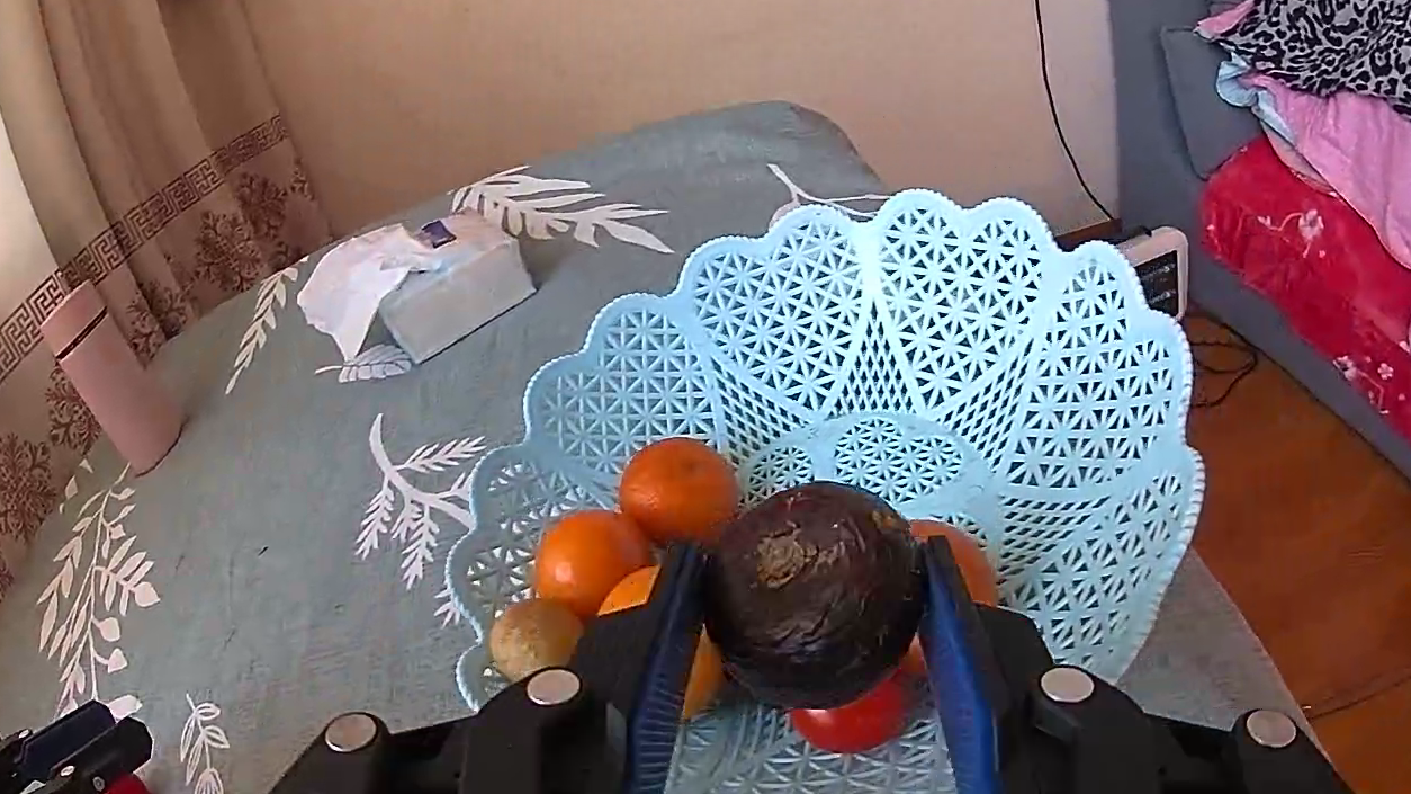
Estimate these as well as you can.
Can you estimate how wide the big dark fruit actually is?
a: 6.4 centimetres
b: 1.9 centimetres
c: 3.5 centimetres
d: 1.1 centimetres
c
Identify the one closer to the camera: the red tomato at (870,720) or the light blue lattice basket.
a: the red tomato
b: the light blue lattice basket
a
The big dark fruit at (814,608) and the red tomato at (870,720): distance?
a: 2.7 centimetres
b: 5.6 centimetres
c: 11.7 centimetres
d: 24.4 centimetres
b
what is distance of the big dark fruit to the camera
a: 17.0 centimetres
b: 27.3 centimetres
c: 44.0 centimetres
d: 10.6 centimetres
d
